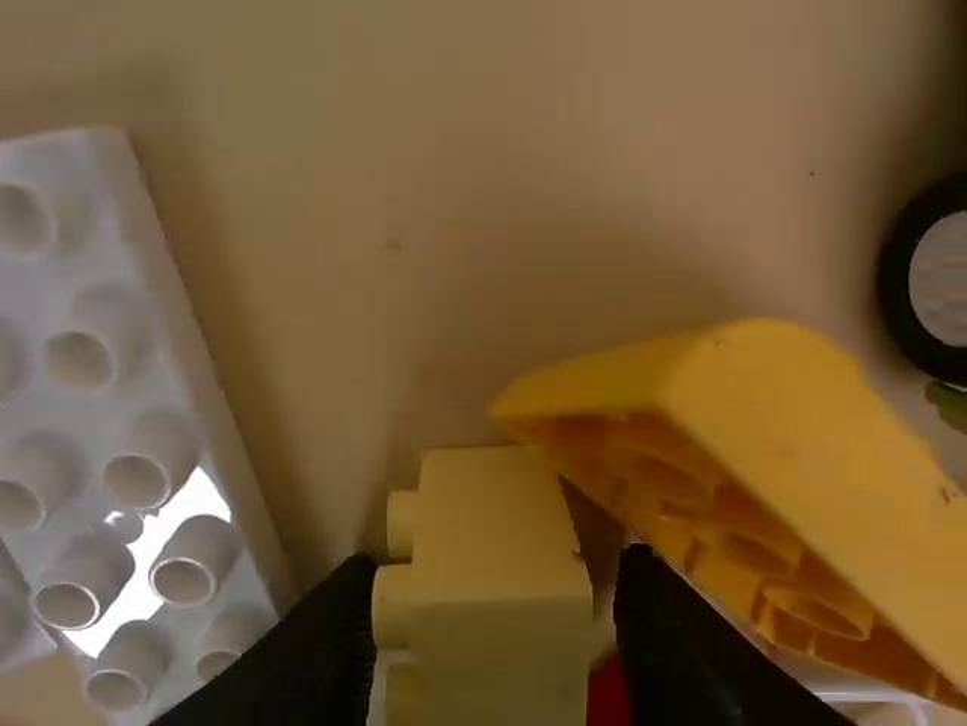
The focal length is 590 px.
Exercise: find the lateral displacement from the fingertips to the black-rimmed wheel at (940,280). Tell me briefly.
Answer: Around 6.0 cm right.
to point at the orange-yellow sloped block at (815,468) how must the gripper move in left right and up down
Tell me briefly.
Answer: 3.3 cm right and 3.6 cm up.
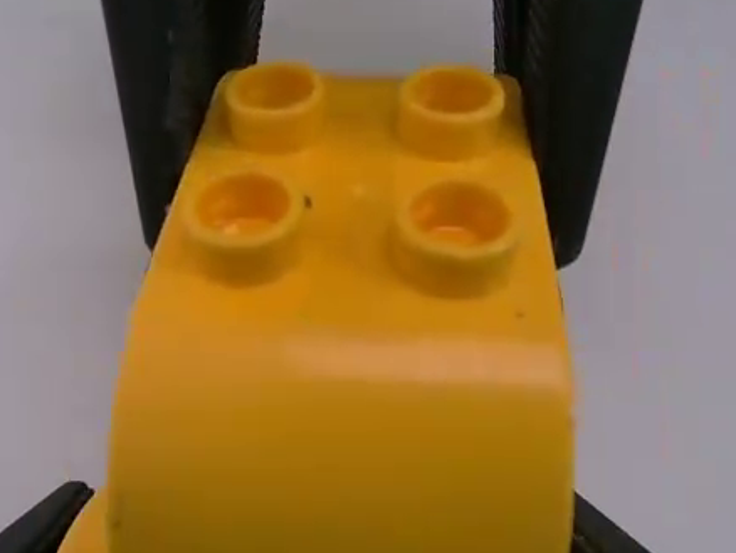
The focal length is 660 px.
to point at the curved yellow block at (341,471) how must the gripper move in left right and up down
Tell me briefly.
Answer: 0.2 cm right and 4.1 cm up.
